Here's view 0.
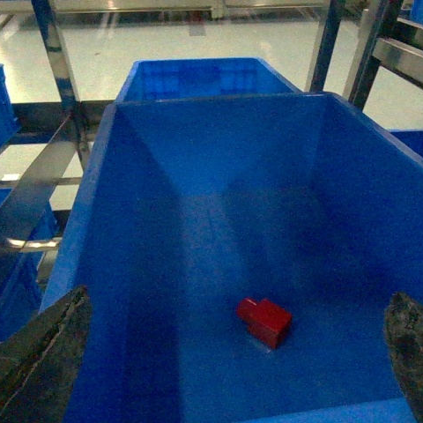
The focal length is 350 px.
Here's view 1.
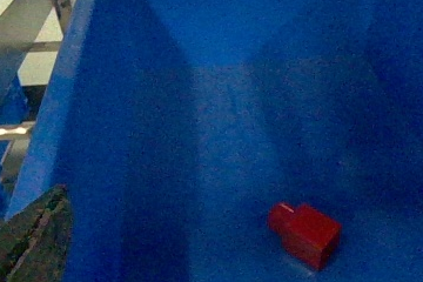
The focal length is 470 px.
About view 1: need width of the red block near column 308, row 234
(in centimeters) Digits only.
5.9
